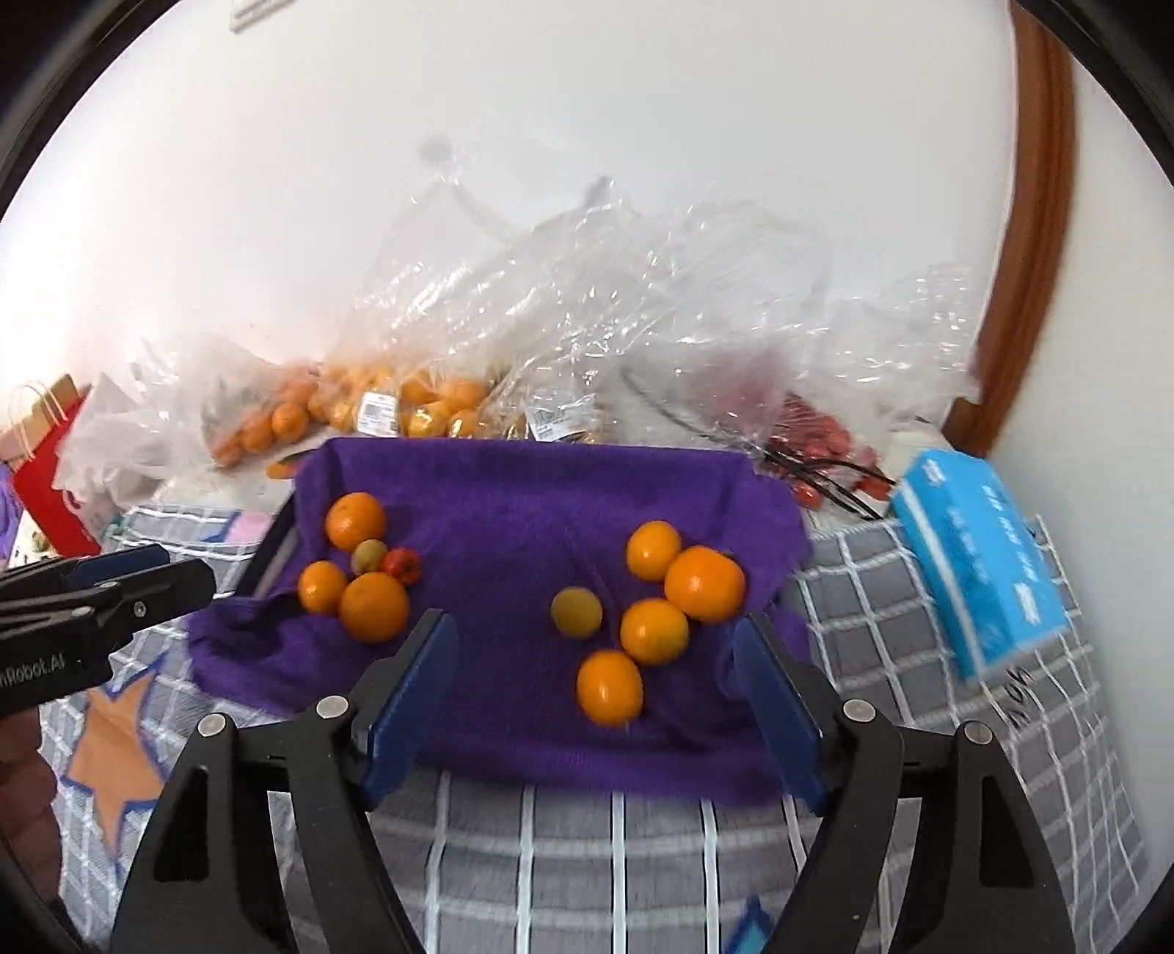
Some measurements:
(1) Imagine arms parked at each side of the frame. Which arm, left or right, would need to stretch less to reach the small red fruit at pixel (x=401, y=561)?
Solution: left
(2) If you guide a person sharing the camera's view toward the small red fruit at pixel (x=401, y=561) by clock directions, with 12 straight ahead, is it closer to 9 o'clock or 3 o'clock?
Solution: 9 o'clock
